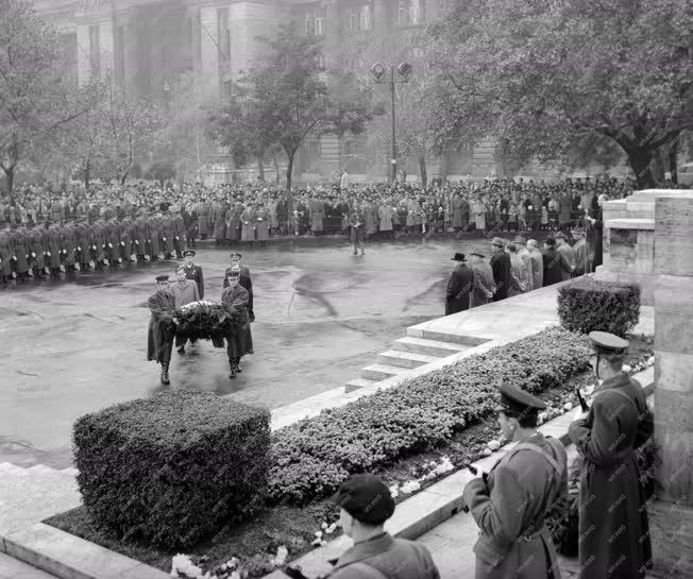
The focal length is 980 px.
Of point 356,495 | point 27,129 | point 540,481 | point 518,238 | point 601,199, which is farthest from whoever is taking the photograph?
point 27,129

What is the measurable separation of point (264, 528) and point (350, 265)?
2003 cm

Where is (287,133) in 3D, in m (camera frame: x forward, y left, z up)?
(37.31, 2.26, 5.98)

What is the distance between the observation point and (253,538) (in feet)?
21.6

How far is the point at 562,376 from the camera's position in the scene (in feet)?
34.3

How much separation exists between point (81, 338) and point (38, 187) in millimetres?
39684

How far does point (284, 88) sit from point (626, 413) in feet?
107

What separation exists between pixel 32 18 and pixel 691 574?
33.9 m

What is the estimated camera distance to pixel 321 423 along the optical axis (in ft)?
28.2

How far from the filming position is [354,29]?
230ft

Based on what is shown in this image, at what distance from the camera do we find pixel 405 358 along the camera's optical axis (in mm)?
13312

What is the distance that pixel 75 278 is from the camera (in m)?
25.0

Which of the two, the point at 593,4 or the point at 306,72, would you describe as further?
the point at 306,72

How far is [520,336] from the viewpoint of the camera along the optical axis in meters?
13.4

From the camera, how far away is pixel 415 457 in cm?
830

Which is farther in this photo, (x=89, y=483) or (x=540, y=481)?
(x=89, y=483)

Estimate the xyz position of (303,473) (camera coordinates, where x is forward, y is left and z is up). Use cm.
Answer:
(743, 33, -140)

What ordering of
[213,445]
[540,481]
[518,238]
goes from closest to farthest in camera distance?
1. [540,481]
2. [213,445]
3. [518,238]

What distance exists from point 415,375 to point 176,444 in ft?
17.2

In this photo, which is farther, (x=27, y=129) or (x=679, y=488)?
(x=27, y=129)

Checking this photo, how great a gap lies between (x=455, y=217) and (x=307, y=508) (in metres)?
28.5

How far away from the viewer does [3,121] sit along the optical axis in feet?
110

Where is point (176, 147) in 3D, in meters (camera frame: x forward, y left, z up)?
(64.62, 11.24, 9.44)
